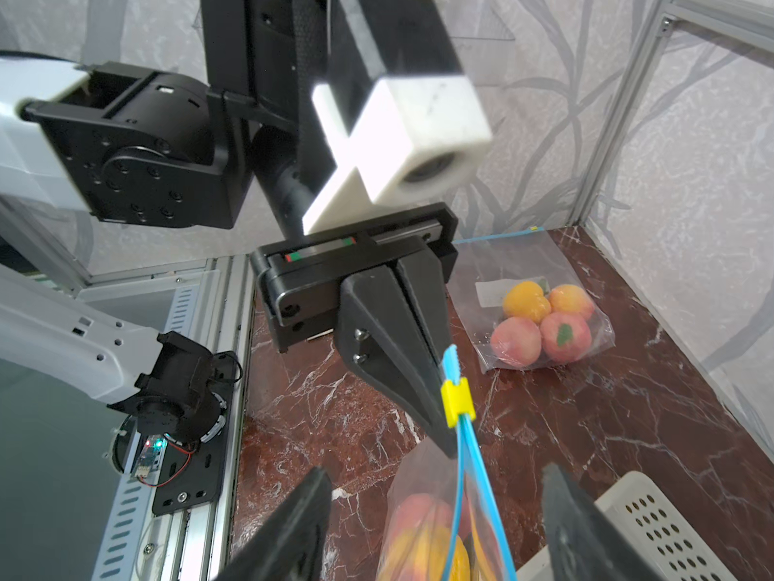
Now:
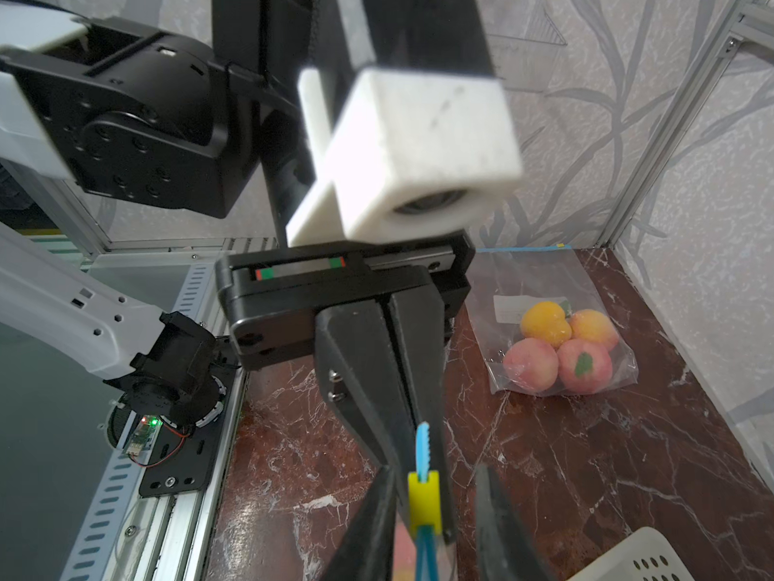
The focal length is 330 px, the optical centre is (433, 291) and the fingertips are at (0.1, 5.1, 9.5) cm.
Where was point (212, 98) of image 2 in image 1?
[212, 123]
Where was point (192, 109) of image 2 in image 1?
[195, 136]
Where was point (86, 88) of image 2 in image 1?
[105, 129]
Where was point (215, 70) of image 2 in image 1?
[213, 98]
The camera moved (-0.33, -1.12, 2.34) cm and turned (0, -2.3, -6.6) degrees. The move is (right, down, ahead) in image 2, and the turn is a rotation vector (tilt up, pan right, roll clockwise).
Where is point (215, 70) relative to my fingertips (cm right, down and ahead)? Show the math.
In image 1: (213, 98)
Lens distortion: small, but non-square pixels can throw off triangulation
Depth by eye ≈ 13.8 cm
Right of the camera ≈ -9.1 cm
Down from the camera ≈ -8.7 cm
Offset = (right, down, depth) − fingertips = (-9.1, -8.7, 13.8) − (0.1, 5.1, 9.5) = (-9.2, -13.8, 4.3) cm
Is that point where the fingertips would close? no
